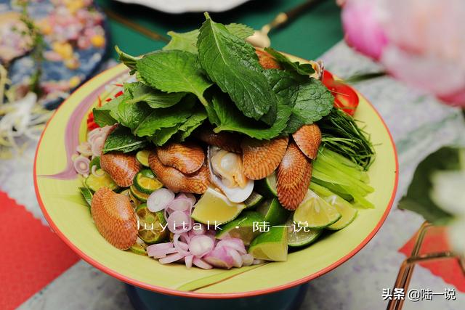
camera depth of the pile of mint leaves = 606mm
range to the leafy green vegetable located at (235,69) = 584mm
spatial distance the clam shell located at (293,177) to the leafy green vegetable located at (235,69) = 102mm
the lime wedge located at (216,208) distance from lens = 601mm
